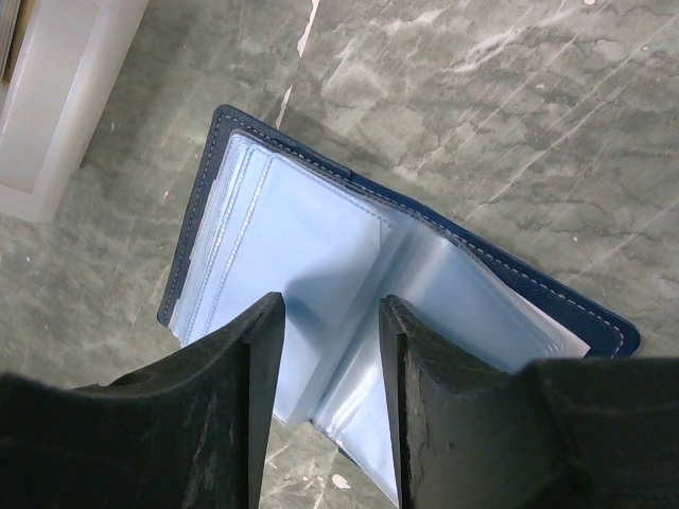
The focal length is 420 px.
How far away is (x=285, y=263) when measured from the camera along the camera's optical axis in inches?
5.97

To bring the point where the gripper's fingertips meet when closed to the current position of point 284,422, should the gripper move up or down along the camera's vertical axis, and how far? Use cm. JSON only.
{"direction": "down", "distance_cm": 5.1}

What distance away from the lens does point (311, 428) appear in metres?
0.18

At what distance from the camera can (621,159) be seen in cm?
11.6

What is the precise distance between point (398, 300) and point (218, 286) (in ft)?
0.25

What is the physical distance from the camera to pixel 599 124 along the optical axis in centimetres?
11.6

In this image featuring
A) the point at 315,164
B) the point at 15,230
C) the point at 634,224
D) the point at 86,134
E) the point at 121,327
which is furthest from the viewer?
the point at 15,230

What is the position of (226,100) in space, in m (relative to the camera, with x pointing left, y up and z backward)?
(0.050, 0.062, -0.171)

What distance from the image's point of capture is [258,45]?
0.16m

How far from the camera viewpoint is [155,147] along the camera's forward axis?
19.4cm

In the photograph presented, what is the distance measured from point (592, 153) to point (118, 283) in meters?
0.23

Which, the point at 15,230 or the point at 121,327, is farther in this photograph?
the point at 15,230

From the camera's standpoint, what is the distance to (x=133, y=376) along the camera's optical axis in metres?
0.08

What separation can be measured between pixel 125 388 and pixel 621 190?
5.13 inches

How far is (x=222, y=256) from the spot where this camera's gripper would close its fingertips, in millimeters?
51

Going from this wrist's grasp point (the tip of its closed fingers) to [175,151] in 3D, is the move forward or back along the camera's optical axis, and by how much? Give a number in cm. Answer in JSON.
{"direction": "forward", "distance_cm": 3.9}

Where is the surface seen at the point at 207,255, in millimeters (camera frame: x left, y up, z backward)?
(56, -1, -167)

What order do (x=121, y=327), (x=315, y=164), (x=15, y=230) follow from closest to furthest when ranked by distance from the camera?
(x=315, y=164) → (x=121, y=327) → (x=15, y=230)

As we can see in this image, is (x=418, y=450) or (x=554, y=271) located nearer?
(x=418, y=450)

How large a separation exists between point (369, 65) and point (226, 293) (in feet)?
0.33

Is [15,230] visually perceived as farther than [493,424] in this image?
Yes

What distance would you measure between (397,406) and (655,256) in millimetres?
84

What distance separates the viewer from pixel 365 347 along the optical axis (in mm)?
151

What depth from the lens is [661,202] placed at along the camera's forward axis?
0.371 feet

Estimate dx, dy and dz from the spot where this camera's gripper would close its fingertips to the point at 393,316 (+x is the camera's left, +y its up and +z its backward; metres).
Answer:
(-0.017, -0.002, 0.026)

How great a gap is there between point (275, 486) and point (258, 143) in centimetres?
15.8

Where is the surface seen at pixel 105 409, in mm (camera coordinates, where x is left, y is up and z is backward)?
(28, -18, -47)
